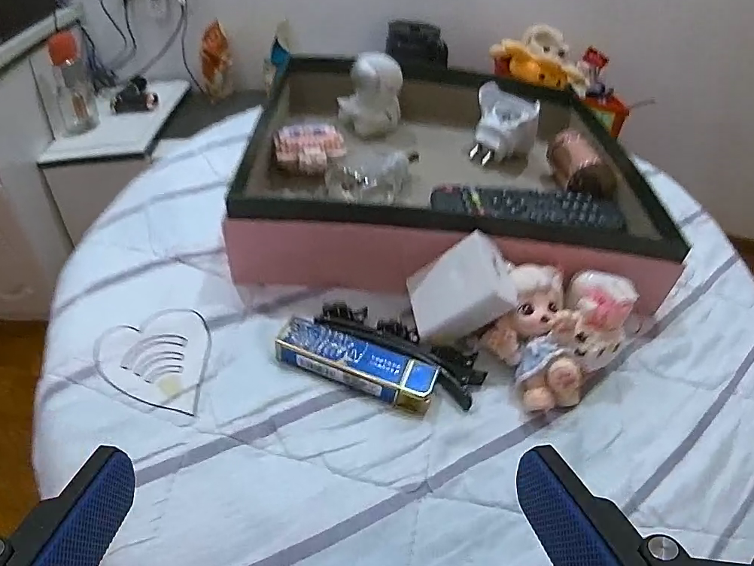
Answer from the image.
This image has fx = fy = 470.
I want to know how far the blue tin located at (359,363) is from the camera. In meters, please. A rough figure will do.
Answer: It's about 0.22 meters away.
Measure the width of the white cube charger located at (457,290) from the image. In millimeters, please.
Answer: Just about 56 millimeters.
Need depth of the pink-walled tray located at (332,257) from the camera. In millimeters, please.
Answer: Roughly 252 millimeters from the viewpoint.
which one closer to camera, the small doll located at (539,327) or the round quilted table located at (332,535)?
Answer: The round quilted table, by the look of it.
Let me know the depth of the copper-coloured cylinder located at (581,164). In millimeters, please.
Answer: About 301 millimeters.
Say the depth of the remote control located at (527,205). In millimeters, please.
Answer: Looks like 296 millimeters.
